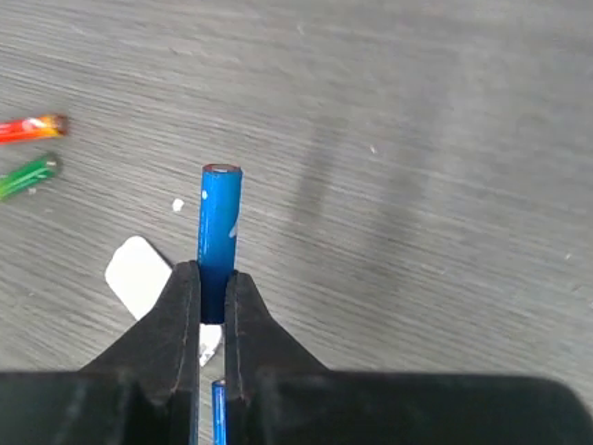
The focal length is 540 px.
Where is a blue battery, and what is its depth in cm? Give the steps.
Position in the image: (220, 210)
Edges: (214, 323), (222, 166)
Span in pixels = √((222 - 214)² + (323 - 166)²) = 157 px
Real span ≈ 4.1 cm
Depth = focal length · real span / span in pixels = 540 · 4.1 / 157 = 14.1 cm
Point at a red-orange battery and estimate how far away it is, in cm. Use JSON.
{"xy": [28, 128], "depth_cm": 24.5}
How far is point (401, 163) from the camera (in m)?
0.186
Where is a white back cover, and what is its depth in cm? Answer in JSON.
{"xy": [138, 270], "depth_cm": 22.9}
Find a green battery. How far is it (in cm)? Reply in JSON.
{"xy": [19, 178], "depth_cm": 24.8}
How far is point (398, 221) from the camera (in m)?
0.187
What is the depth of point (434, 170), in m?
0.182
